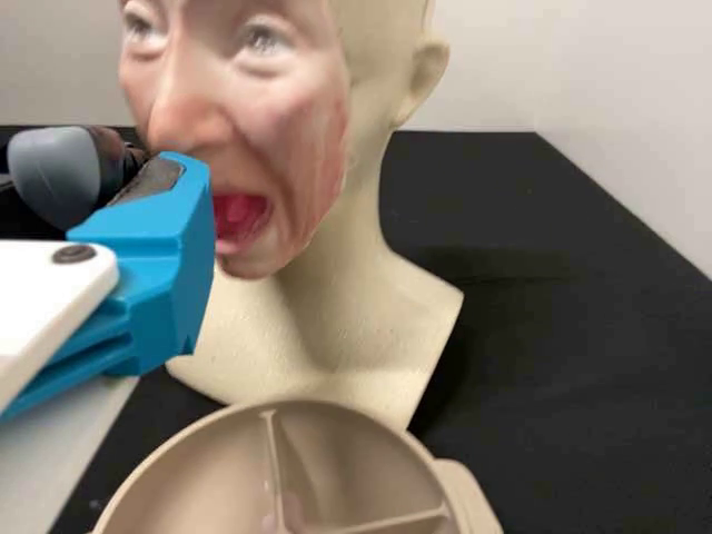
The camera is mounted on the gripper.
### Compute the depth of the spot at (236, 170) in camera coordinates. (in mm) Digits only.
214

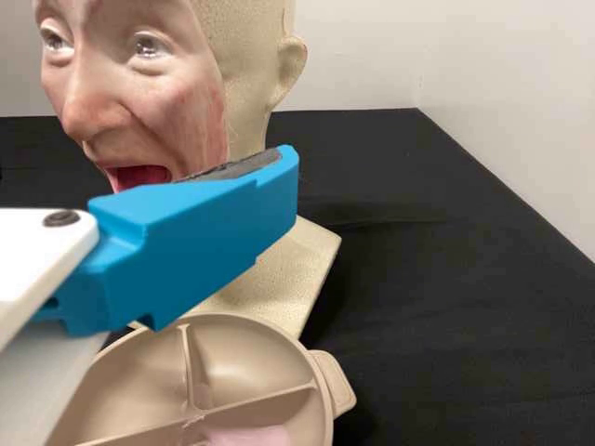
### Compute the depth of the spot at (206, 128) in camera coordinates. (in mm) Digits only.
247

